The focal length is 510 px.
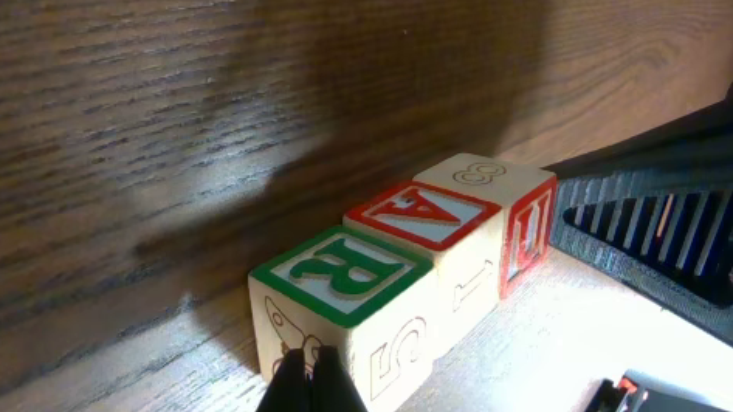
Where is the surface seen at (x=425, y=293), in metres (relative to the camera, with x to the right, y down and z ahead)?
(0.012, 0.019, 0.110)

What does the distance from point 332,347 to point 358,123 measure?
57 mm

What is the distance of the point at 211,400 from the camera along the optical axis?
11.0 centimetres

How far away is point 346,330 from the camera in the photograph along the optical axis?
9.3 cm

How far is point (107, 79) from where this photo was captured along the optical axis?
75 millimetres

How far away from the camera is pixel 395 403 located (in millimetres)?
111

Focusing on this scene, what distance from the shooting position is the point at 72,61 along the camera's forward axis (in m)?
0.070

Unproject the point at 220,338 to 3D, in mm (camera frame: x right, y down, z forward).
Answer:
(-32, 29, 107)

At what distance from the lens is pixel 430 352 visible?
0.119m

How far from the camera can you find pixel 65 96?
7.0 cm

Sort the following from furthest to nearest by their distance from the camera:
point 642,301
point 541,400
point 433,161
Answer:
point 642,301, point 541,400, point 433,161

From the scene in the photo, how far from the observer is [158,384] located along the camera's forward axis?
97 mm

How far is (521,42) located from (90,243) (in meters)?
0.155

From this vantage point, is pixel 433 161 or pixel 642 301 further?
pixel 642 301

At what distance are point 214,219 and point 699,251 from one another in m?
0.142

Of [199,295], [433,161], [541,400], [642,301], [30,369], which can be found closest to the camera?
[30,369]

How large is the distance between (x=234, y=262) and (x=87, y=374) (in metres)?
0.034

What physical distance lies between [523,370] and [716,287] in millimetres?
146

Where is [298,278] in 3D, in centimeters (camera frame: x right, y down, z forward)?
(-1.5, 1.5, 10.7)

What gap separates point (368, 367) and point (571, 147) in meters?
0.189

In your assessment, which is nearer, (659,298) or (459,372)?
(659,298)

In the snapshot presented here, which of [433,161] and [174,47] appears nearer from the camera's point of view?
[174,47]

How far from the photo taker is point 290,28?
0.100 metres
